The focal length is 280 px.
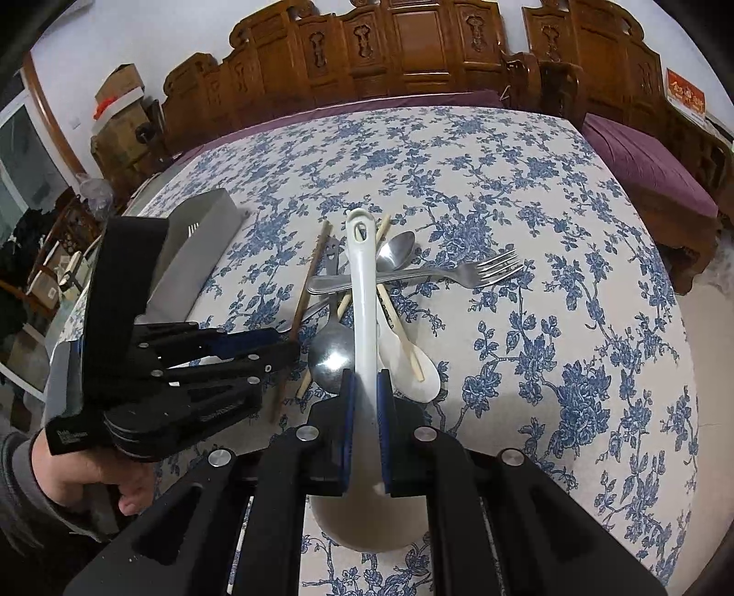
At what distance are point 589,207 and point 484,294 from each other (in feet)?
0.658

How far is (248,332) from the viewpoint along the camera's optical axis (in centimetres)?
20.3

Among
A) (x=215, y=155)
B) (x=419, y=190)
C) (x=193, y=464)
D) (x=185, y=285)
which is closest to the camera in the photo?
(x=193, y=464)

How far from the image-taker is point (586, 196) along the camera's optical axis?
0.814 feet

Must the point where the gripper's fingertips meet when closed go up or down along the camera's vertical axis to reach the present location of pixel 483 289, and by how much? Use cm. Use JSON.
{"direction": "up", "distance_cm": 5.2}

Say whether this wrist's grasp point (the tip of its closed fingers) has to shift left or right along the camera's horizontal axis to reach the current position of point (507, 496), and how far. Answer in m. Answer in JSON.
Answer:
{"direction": "right", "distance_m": 0.034}

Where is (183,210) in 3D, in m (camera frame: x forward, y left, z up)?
(0.356, 0.285, 0.155)

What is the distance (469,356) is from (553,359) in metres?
0.064

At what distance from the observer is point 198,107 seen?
1195 mm

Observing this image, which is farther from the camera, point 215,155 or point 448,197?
point 215,155

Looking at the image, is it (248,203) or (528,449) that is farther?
(248,203)

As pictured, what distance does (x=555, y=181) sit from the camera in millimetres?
273

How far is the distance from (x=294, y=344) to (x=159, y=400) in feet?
0.391

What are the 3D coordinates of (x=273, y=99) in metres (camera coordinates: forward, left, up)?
(1.102, 0.472, 1.079)

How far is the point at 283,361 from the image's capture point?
0.191 metres

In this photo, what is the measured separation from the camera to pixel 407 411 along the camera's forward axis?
94mm

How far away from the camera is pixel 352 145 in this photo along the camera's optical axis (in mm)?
424

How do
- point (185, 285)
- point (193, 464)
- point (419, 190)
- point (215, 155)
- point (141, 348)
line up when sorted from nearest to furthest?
1. point (141, 348)
2. point (193, 464)
3. point (185, 285)
4. point (419, 190)
5. point (215, 155)

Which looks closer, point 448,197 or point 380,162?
point 448,197

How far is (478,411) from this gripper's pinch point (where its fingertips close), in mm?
84

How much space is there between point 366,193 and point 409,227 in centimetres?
8.9

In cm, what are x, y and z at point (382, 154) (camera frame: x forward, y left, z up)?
(37.8, -2.5, 23.2)

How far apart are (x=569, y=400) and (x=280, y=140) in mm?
679

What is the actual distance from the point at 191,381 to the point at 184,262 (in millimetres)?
201

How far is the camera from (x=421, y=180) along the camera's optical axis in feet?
1.037

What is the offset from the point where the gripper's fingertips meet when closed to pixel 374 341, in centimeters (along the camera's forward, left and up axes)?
(0.6, -0.3, 2.1)

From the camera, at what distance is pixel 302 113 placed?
1067mm
